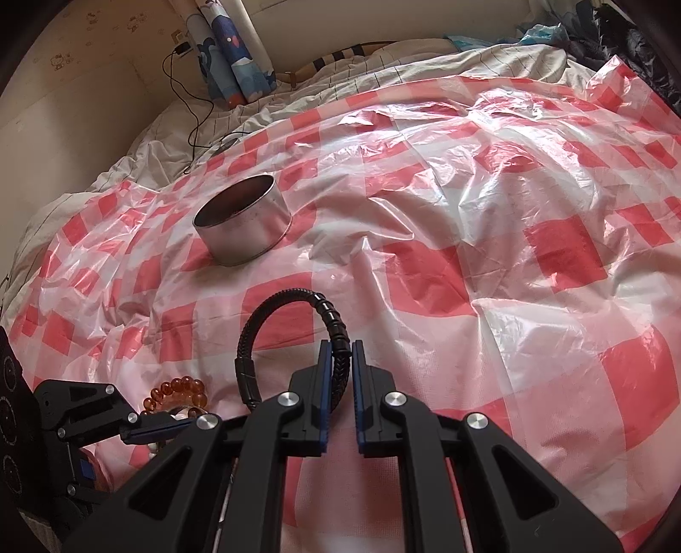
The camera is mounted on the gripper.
> Measure the straight-line distance from the surface at [301, 65] to the surface at [201, 273]. Measure in cm. Roughly is fine.
92 centimeters or so.
> Distance, the surface at [173, 208] to the surface at [341, 307]? Measure in cm. Roughly is fine.
Straight line: 42 centimeters.
> I need to know which of the surface at [301, 65] and the surface at [164, 285] is farther from the camera.
The surface at [301, 65].
> Quick one: depth of the surface at [341, 307]? Measure in cm. Roughly is fine.
That's 16 centimeters.
> what depth is the surface at [212, 400] at
Measure in cm. Roughly is fine.
The surface at [212, 400] sits about 16 centimeters away.
> Can you measure the surface at [164, 285] to the surface at [212, 400]? Measure in cm. Roughly is fine.
approx 18 centimeters
> More than 30 centimeters between the camera and the surface at [487, 257]?
No.
> Would the surface at [201, 273] be farther from the viewpoint than the surface at [173, 208]?
No.
